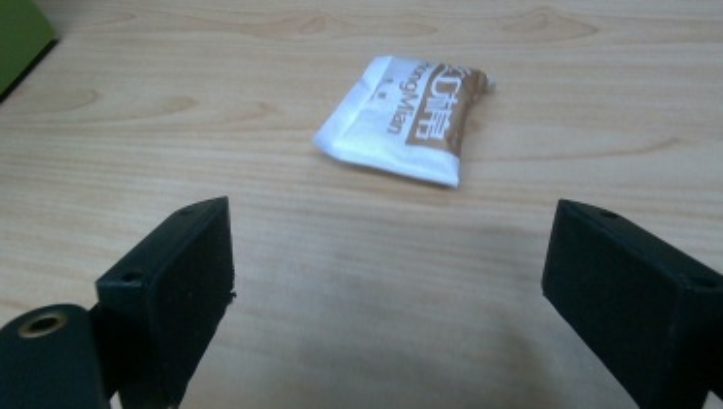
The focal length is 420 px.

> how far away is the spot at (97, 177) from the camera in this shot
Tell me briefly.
About 6.3 inches from the camera.
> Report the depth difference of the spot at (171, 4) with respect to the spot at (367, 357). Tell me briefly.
4.6 inches behind.
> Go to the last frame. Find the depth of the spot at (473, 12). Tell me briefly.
About 7.8 inches from the camera.
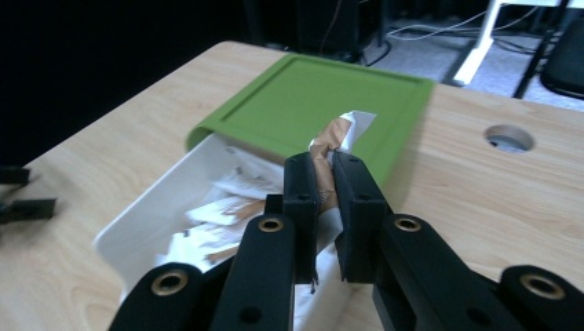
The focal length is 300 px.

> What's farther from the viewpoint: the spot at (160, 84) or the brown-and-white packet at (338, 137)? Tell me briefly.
The spot at (160, 84) lies farther out.
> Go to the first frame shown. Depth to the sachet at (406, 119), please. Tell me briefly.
I'd say 5.7 inches.
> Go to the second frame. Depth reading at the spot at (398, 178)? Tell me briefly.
Estimated at 8.4 inches.
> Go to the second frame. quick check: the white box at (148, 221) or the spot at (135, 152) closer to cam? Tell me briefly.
the white box at (148, 221)
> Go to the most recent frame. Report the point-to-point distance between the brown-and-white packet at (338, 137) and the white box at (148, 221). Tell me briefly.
About 6.1 inches, straight-line.
